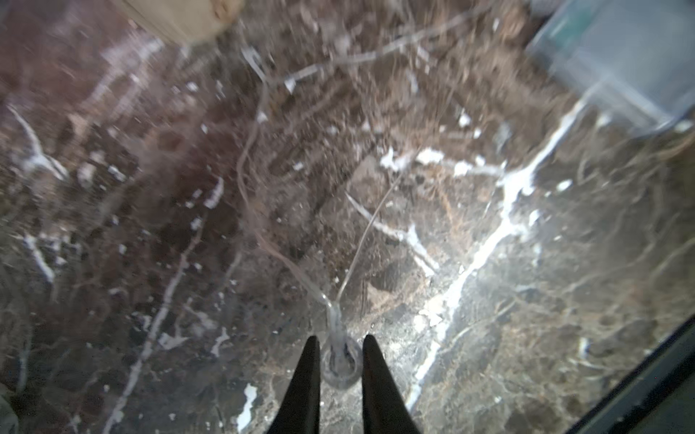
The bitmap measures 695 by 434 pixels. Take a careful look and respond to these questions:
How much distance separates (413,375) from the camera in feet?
0.49

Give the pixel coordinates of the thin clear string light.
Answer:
(341,357)

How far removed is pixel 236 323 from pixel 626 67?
0.28 meters

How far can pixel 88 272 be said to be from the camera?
17.6cm

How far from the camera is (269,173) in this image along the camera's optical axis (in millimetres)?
162

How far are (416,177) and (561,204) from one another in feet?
0.27

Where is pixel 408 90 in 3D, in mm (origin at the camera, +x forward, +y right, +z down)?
(151, 42, -70)

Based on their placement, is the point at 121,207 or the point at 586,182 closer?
the point at 586,182

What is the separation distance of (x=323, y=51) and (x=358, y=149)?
0.06 m

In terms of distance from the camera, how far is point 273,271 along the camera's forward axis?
161 mm

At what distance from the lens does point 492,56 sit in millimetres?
146

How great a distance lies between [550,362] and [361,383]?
139mm

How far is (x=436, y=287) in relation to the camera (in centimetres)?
14.8

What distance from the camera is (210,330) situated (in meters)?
0.17

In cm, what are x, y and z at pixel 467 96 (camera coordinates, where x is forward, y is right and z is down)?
(14.7, 7.6, -6.5)

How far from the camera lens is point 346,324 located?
155mm

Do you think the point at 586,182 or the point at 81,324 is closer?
the point at 586,182
